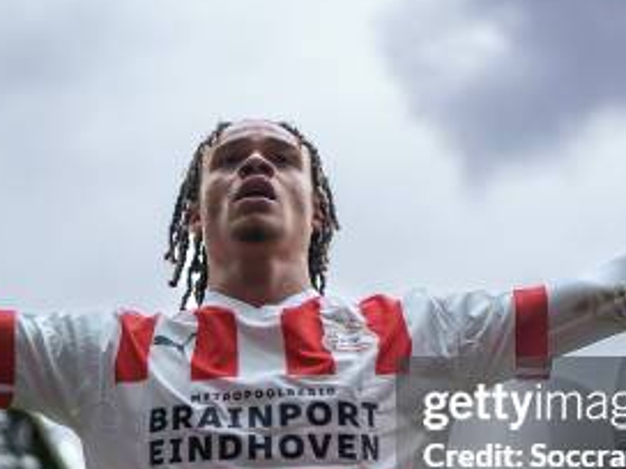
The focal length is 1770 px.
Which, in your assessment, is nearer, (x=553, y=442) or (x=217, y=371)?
(x=217, y=371)

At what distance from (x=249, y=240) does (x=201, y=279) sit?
55 centimetres

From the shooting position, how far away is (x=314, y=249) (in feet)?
11.6

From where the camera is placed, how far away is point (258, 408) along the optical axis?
8.98ft

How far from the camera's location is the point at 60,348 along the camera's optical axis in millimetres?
2890

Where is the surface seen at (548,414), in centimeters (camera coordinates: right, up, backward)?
(49, -38, -370)

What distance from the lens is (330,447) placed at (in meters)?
2.69

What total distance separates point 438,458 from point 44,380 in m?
0.65

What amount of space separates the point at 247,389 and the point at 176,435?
5.3 inches

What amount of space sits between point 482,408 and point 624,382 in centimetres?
61

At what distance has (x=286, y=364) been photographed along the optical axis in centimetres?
283

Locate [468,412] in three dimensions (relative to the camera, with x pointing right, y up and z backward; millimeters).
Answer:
(269, -309, -3072)

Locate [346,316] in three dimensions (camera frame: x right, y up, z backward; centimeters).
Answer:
(6, -14, -294)

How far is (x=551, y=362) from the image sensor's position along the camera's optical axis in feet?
9.55

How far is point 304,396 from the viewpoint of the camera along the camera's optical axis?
2740 millimetres

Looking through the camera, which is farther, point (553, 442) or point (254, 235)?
point (553, 442)

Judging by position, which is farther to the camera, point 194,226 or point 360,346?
point 194,226

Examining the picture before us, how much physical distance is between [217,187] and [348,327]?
1.19ft

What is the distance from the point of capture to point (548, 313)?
9.40 ft

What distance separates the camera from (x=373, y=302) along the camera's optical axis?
299 centimetres

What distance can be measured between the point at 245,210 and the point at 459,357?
439 millimetres
